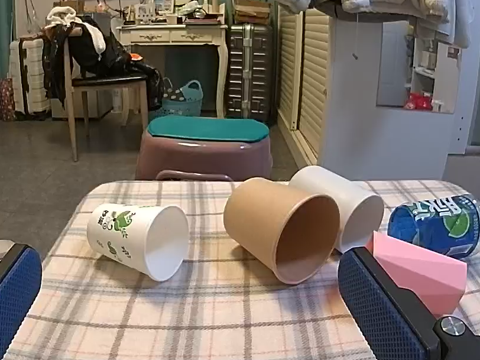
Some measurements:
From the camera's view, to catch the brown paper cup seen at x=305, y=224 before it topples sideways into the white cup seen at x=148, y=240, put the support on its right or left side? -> left
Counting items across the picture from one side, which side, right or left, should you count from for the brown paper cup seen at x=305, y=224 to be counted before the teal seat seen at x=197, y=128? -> right
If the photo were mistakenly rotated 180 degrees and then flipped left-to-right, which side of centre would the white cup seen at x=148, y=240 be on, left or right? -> left
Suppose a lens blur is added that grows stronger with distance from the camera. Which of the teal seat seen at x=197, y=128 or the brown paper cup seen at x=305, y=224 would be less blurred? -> the brown paper cup
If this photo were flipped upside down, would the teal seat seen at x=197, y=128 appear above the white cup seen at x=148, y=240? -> no
